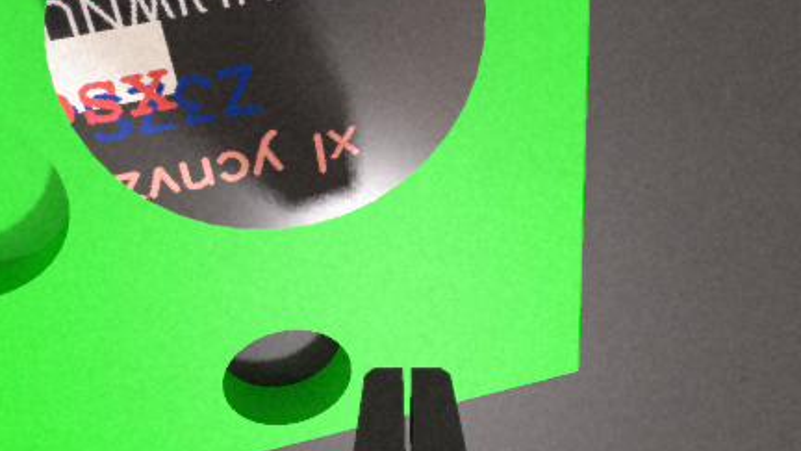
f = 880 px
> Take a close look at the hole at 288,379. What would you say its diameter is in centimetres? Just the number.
2.0
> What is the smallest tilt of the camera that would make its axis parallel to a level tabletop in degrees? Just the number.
52
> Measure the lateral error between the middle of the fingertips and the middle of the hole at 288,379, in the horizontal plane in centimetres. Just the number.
3.1
